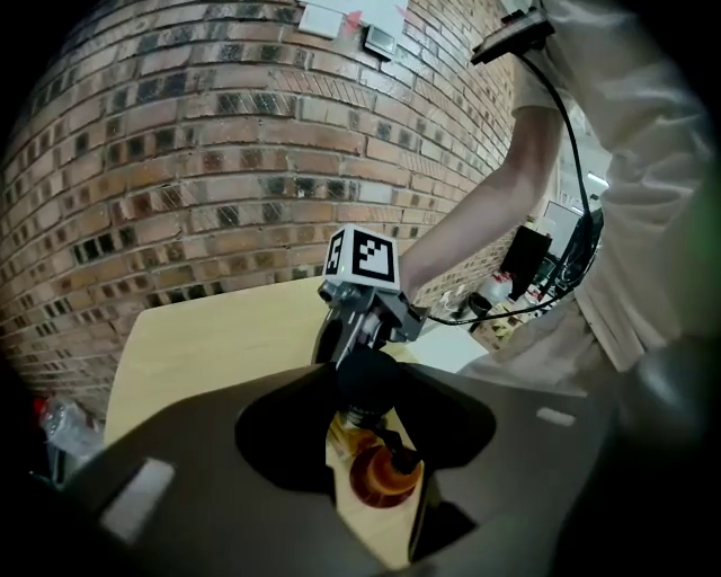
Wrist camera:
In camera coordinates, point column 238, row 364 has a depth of 24.4 cm.
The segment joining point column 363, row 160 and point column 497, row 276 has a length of 175.0 cm.
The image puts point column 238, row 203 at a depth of 30.2 cm.
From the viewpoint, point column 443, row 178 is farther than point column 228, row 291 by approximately 17.7 cm.
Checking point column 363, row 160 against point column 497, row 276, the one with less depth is point column 363, row 160.
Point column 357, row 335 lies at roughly 16.1 cm from the camera.
